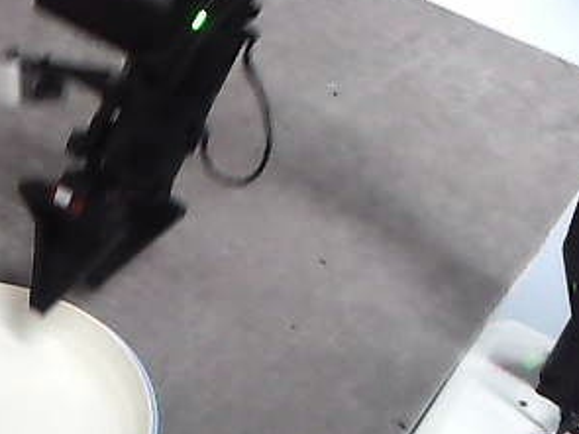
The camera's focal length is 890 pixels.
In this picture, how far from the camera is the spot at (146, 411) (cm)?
53.8
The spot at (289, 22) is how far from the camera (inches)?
39.9
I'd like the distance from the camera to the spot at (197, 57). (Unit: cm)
51.8
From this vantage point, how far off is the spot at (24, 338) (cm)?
57.0
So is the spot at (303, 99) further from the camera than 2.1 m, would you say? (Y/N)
N
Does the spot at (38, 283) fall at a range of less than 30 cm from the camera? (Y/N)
N
